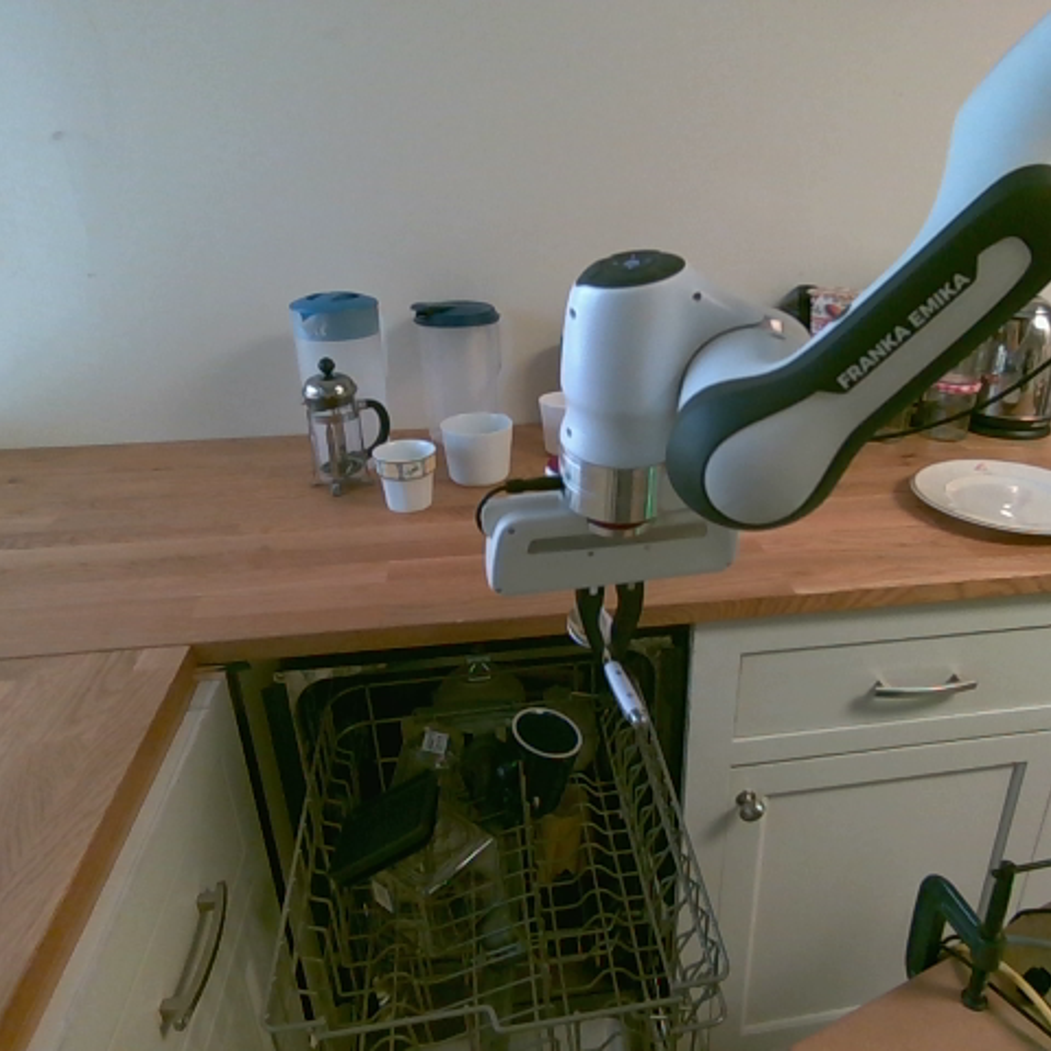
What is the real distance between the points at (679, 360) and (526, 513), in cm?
16.1
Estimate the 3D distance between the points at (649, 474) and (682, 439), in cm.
10.2
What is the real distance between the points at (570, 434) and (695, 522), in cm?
13.0
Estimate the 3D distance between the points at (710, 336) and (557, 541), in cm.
19.5
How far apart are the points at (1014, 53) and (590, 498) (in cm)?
36.0
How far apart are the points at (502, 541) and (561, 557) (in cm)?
4.9
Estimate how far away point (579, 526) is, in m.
0.657
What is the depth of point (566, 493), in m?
0.642
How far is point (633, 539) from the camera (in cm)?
67.8
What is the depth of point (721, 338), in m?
0.570
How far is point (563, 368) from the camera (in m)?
0.594
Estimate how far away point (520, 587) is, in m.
0.681
